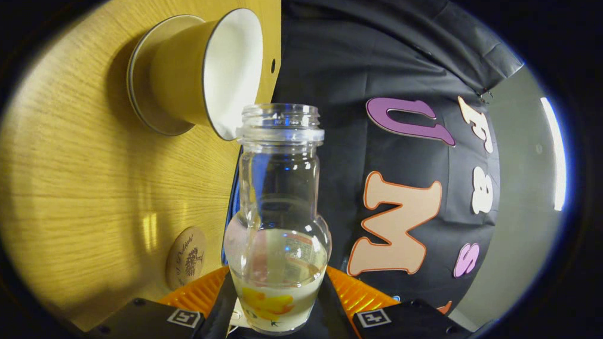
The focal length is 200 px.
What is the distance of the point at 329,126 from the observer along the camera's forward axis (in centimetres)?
56.5

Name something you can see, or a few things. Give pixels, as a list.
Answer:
- teacup (196,71)
- coaster (185,257)

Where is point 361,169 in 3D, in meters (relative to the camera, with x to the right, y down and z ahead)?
(0.175, -0.001, 0.536)

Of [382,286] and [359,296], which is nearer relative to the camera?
[359,296]

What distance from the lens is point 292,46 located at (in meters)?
0.626

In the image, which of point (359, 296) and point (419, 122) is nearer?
point (359, 296)

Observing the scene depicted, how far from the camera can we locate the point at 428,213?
517mm

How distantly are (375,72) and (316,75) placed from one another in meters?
0.258

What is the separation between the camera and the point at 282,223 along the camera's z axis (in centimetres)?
7.7

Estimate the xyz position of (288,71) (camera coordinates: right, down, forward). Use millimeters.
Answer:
(-36, -408, 606)

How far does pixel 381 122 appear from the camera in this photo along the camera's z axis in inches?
22.28

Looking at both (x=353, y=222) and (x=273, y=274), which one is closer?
(x=273, y=274)

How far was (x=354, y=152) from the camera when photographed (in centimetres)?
54.8

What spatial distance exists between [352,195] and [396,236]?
8.24 inches

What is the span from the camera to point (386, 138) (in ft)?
1.863

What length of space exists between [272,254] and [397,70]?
913 mm

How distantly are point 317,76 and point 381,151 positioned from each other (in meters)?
0.368

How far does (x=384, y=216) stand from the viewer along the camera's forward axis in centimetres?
50.5
